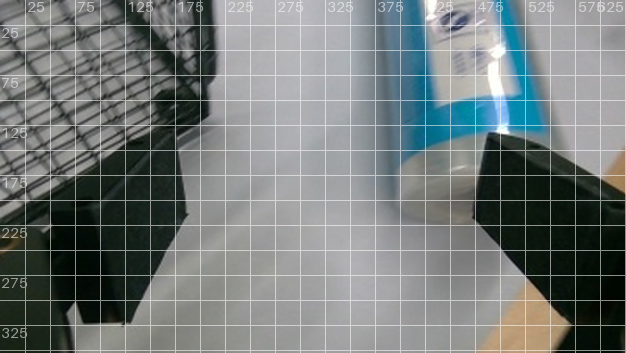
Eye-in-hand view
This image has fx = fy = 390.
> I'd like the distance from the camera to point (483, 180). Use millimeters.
Approx. 99 mm
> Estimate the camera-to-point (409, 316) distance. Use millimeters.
Approx. 154 mm
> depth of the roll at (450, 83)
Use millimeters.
Approx. 137 mm
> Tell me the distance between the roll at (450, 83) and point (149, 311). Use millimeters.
Approx. 134 mm
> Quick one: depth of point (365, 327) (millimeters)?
Approx. 149 mm
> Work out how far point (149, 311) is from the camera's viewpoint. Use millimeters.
Approx. 136 mm
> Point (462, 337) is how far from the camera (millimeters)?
Approx. 155 mm
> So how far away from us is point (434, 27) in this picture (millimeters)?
Approx. 149 mm
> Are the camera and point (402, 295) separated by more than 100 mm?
Yes
